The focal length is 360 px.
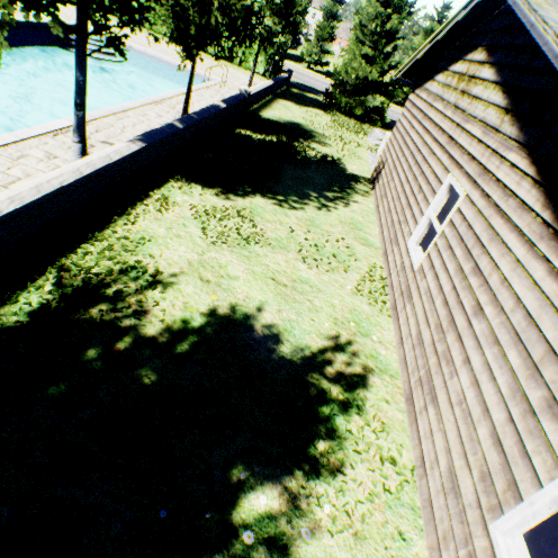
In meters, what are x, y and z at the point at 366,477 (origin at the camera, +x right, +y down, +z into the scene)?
(0.99, 2.21, 4.23)

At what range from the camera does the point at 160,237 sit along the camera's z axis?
6395mm

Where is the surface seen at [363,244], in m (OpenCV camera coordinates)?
(2.11, -0.88, 8.78)

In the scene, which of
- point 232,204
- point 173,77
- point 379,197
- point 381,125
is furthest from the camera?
point 381,125

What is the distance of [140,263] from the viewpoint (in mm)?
5698

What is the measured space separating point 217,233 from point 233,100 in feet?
26.6

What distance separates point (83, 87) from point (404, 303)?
703 centimetres

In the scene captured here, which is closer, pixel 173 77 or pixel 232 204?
pixel 232 204

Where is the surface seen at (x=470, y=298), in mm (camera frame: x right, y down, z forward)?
(2401, 232, 4441)

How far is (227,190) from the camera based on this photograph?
854 cm

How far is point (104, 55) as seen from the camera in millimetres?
18282

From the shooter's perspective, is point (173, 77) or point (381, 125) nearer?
point (173, 77)

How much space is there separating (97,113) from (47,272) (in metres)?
6.75

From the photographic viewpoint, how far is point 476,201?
16.6 feet

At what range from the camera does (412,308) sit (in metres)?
5.99

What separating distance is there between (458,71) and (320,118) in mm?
12566

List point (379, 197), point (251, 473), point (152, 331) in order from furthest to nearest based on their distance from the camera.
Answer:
point (379, 197) → point (152, 331) → point (251, 473)

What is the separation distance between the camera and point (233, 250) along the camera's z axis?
22.4ft

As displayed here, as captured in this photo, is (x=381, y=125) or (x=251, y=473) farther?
(x=381, y=125)

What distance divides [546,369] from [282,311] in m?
3.64

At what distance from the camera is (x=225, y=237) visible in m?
7.05

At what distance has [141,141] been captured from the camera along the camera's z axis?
7283 millimetres

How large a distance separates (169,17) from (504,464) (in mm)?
12451
